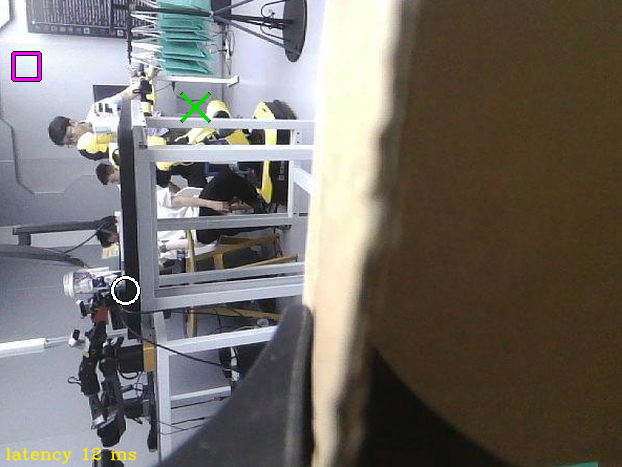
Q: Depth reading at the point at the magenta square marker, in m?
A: 5.05 m.
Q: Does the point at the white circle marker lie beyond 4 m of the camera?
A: Nope.
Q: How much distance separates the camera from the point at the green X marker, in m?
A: 5.33 m.
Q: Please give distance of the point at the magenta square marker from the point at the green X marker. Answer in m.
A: 1.64 m.
